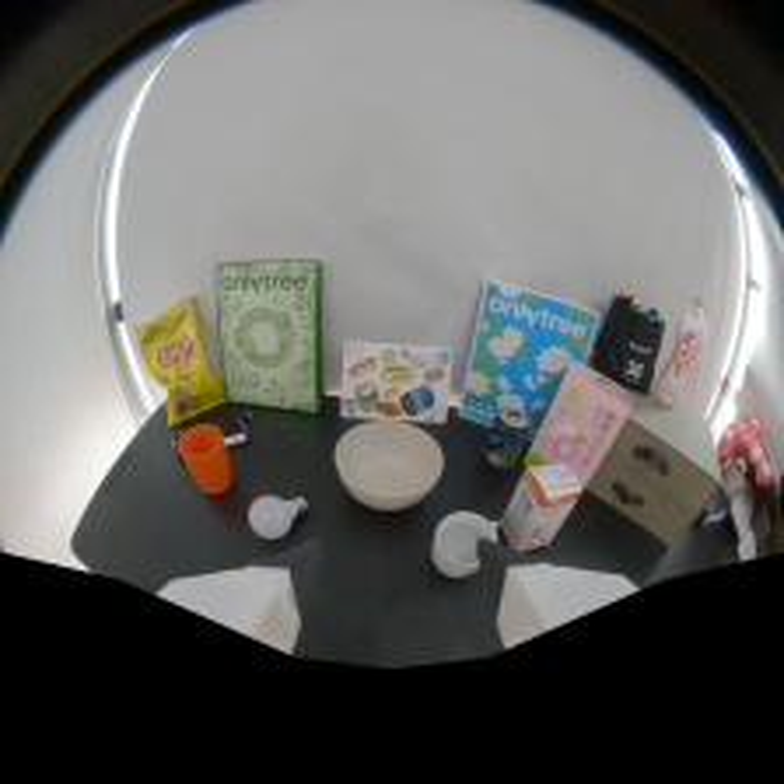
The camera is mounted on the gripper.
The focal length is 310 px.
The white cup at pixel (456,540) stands 0.07 metres high.
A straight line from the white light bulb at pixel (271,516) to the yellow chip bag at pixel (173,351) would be 0.40 metres long.
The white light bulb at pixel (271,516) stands 0.06 metres high.
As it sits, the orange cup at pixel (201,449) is 0.09 metres tall.
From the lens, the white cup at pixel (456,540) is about 0.35 metres away.
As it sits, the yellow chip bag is 0.21 metres tall.
